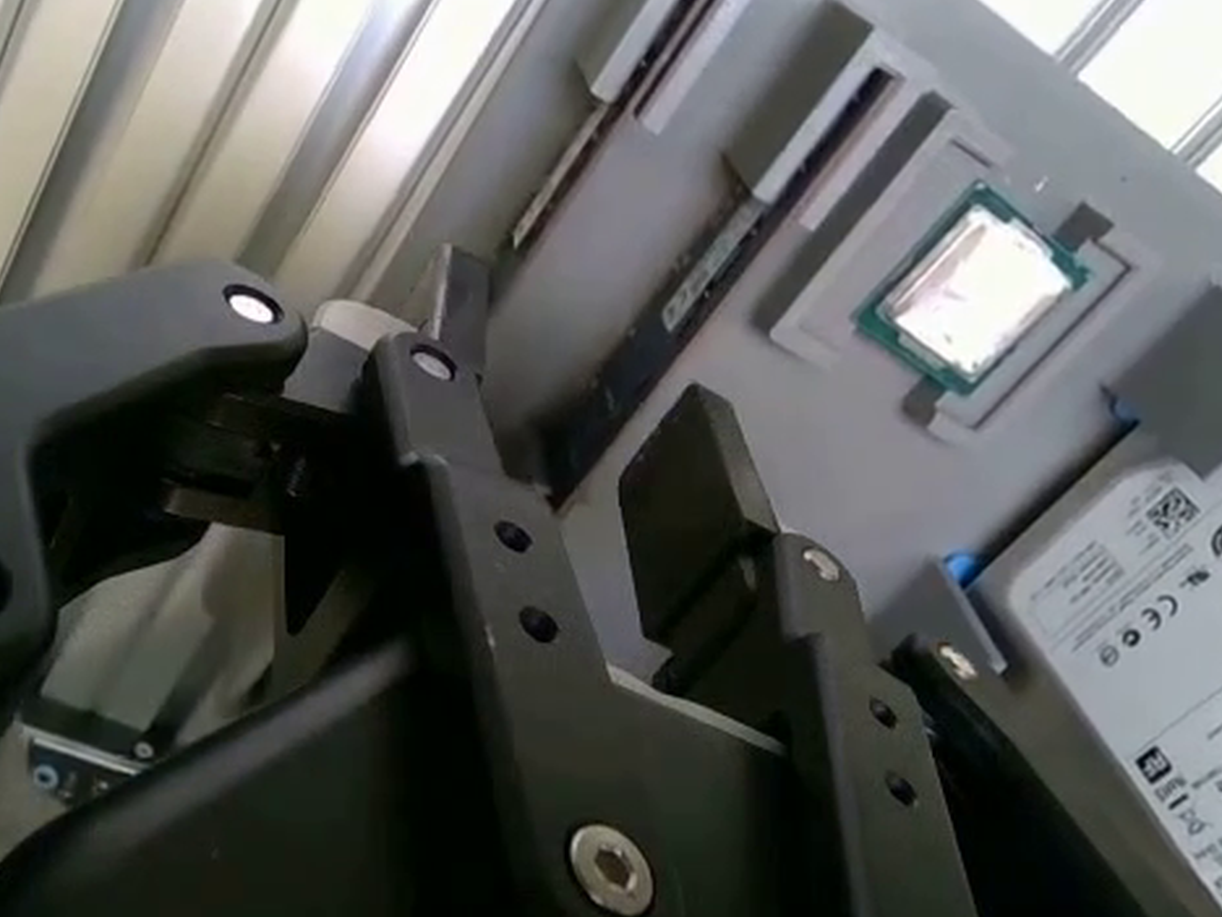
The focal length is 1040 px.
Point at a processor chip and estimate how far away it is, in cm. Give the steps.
Position in the image: (985, 278)
Opposite edges: (908, 365), (1033, 228)
Span in pixels = √((1033 − 908)² + (365 − 228)²) = 185 px
Physical span ≈ 3.7 cm
Depth = focal length × physical span ÷ span in pixels = 1040 × 3.7 ÷ 185 = 20.8 cm
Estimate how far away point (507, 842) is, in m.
0.062
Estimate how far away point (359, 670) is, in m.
0.078
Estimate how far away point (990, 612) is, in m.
0.258
